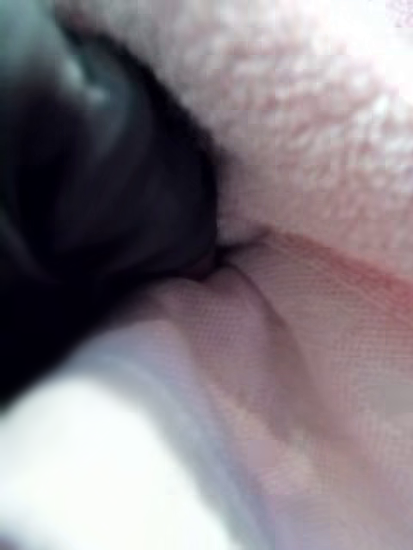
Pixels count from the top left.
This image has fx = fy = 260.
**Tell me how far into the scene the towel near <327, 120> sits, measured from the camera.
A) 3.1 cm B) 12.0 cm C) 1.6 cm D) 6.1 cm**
D

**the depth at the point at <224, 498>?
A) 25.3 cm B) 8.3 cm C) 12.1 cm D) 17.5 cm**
B

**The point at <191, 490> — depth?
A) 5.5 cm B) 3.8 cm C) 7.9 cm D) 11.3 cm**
C

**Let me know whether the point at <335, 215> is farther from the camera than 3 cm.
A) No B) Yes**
B

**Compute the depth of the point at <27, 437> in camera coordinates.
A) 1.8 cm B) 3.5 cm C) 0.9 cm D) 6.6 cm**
D

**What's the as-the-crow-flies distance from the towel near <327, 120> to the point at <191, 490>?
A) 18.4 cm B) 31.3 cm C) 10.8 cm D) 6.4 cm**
C

